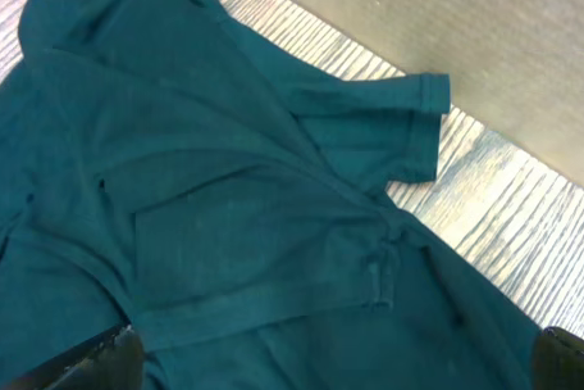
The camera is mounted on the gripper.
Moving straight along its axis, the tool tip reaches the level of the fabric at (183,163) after 17.0 centimeters.
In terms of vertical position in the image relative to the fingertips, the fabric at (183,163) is further up.
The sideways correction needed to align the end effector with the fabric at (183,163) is 9.5 centimeters to the left.
